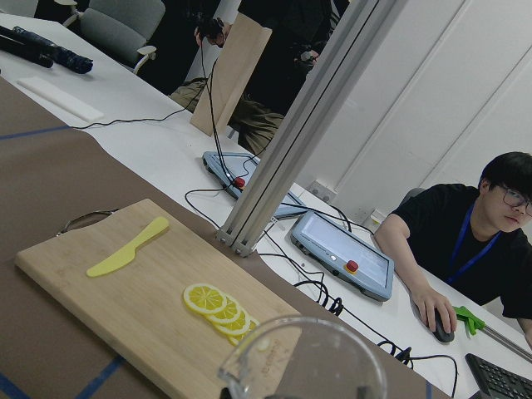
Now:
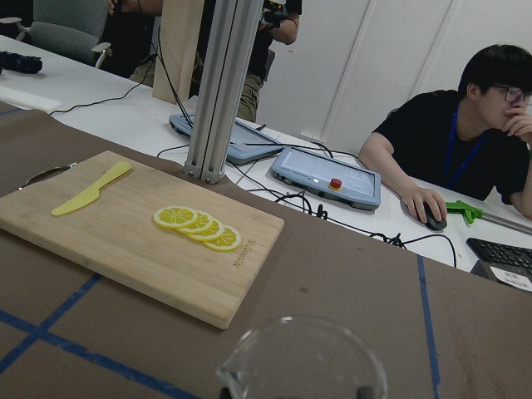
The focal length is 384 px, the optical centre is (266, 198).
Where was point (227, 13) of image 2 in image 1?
[306, 109]
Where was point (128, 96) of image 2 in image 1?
[168, 119]
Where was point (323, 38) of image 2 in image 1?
[361, 97]
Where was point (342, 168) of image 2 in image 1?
[359, 247]
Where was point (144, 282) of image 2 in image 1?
[166, 380]
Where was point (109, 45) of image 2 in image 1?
[154, 49]
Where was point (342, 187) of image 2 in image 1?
[358, 271]
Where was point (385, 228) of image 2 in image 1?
[391, 327]
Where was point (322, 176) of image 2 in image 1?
[340, 254]
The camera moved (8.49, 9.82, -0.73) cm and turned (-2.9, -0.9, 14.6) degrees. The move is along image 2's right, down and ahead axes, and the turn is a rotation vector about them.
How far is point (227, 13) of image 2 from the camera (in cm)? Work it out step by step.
Match in image 1: (306, 109)
Lens distortion: small
With the camera's turn undone = (306, 109) rotated by (2.9, 0.9, -14.6) degrees = (286, 80)
Disparity in y = 80 − 13 = 67 px
Pixels from centre = 80 − 198 = -118 px
Depth = (focal length × move down − pixels from centre × move ahead) / disparity = (384 × 9.82 − (-118) × (-0.73)) / 67 = (3770.88 − 86.14) / 67 = 3684.74 / 67 = 55.0 cm
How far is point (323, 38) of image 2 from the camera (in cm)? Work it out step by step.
Match in image 1: (361, 97)
Lens distortion: small
With the camera's turn undone = (361, 97) rotated by (2.9, 0.9, -14.6) degrees = (337, 54)
Disparity in y = 54 − 38 = 16 px
Pixels from centre = 54 − 198 = -144 px
Depth = (focal length × move down − pixels from centre × move ahead) / disparity = (384 × 9.82 − (-144) × (-0.73)) / 16 = (3770.88 − 105.12) / 16 = 3665.76 / 16 = 229.1 cm
